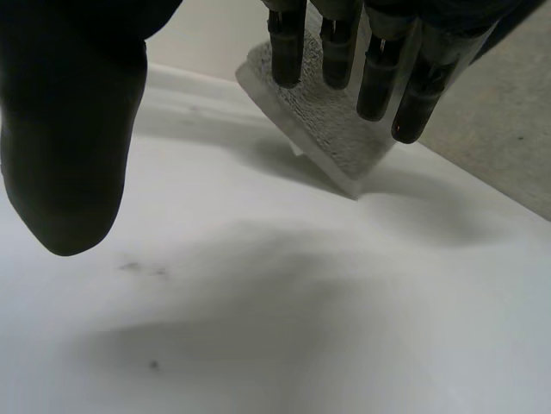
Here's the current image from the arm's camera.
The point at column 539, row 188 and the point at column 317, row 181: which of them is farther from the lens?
the point at column 539, row 188

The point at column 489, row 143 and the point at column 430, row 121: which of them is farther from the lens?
the point at column 430, row 121

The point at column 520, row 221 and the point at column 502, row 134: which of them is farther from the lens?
the point at column 502, row 134

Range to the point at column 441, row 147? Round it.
75 cm

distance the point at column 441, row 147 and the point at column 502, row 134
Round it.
12 cm

